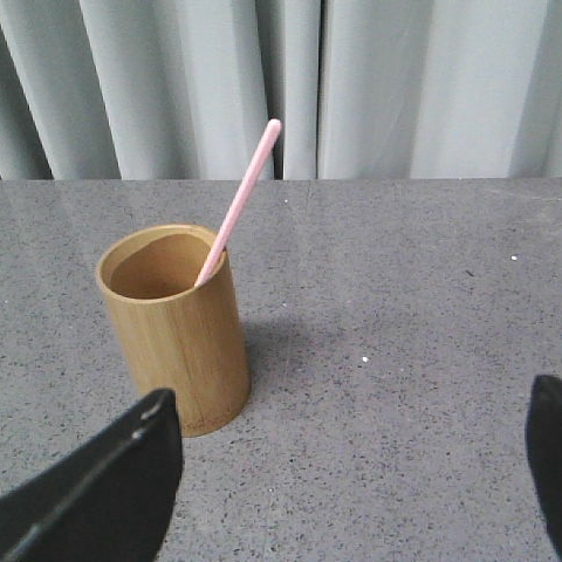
> In the image, which direction should the bamboo cup at pixel [178, 330] be nudged to increase its distance from the pale pink chopstick at pixel [272, 134], left or right?
Left.
> On a mirror-reversed display of this view, which side of the bamboo cup at pixel [178, 330] would the pale pink chopstick at pixel [272, 134] show up on, left or right?
Left.
